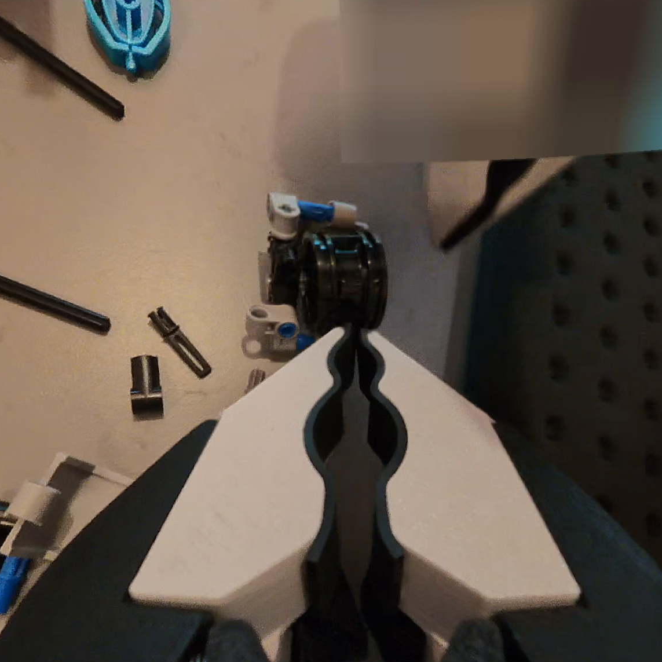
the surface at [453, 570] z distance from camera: 6 cm
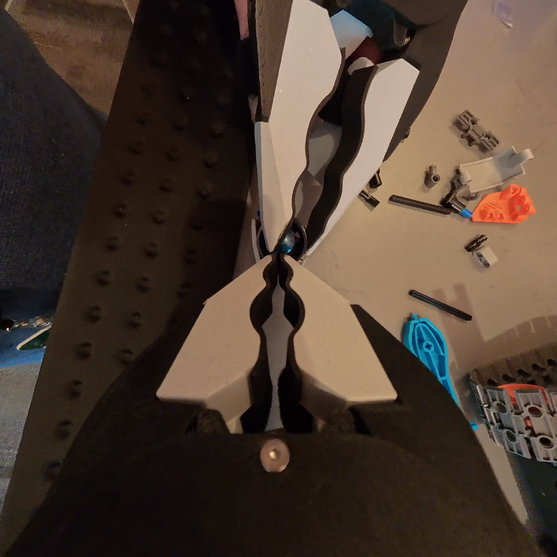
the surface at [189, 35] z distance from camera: 18 cm
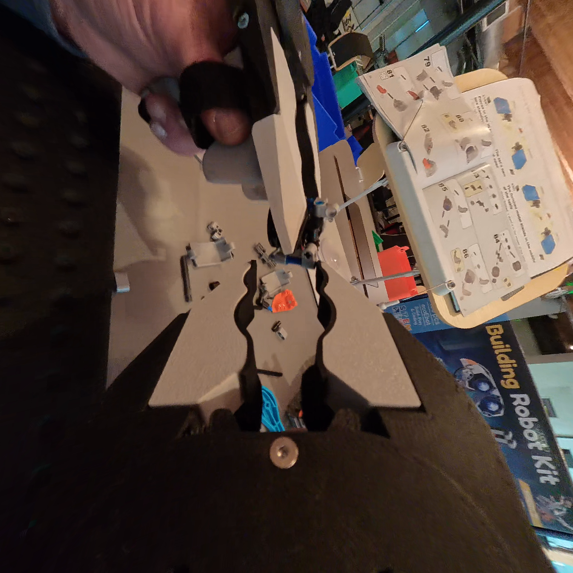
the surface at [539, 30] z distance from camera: 357 cm
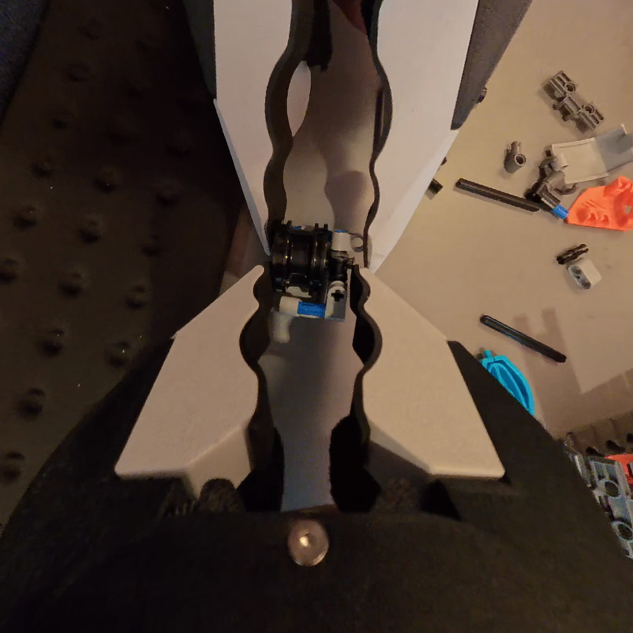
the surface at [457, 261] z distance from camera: 18 cm
